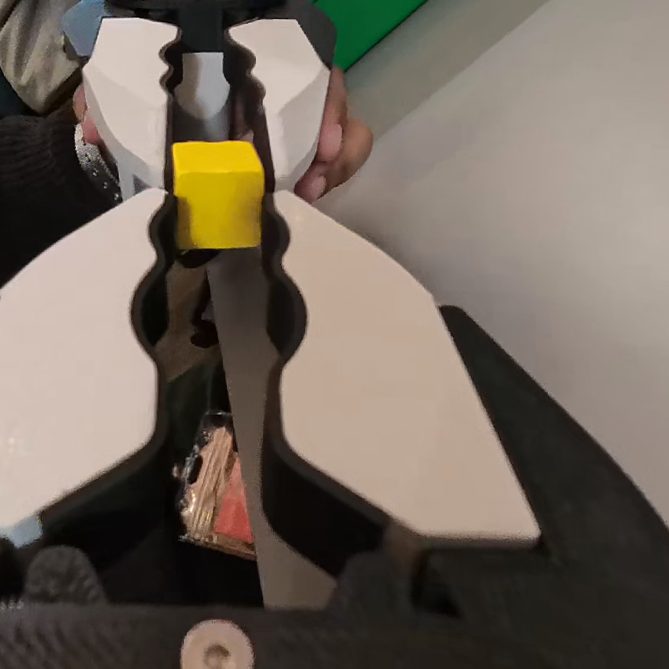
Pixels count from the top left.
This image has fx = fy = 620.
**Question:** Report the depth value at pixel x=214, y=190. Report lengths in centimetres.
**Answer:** 13.3 centimetres.

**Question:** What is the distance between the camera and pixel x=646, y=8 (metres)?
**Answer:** 0.260 metres.

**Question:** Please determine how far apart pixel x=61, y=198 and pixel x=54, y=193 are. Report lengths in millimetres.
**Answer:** 5 millimetres.

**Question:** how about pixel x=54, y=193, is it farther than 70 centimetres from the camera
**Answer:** Nope.

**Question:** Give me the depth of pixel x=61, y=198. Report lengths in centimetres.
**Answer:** 31.5 centimetres.

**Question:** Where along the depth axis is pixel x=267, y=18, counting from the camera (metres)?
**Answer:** 0.209 metres.

